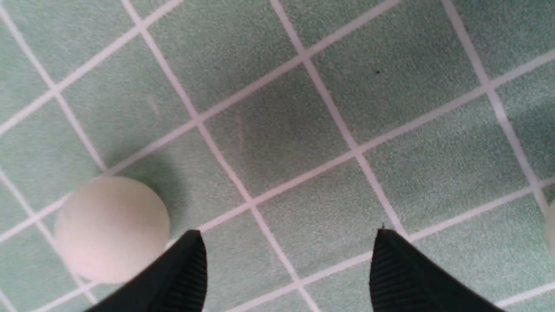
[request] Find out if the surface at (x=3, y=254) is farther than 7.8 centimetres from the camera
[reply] yes
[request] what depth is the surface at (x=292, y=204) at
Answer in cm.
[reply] It's roughly 14.6 centimetres from the lens.
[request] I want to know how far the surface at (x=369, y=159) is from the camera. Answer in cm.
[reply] 13.7 centimetres.
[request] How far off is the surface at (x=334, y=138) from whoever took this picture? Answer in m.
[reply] The camera is 0.136 metres from the surface at (x=334, y=138).
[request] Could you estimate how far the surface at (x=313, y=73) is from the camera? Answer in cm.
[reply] I'd estimate 13.1 centimetres.
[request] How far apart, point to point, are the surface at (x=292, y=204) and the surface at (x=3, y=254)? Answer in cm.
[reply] approx 13.3 centimetres
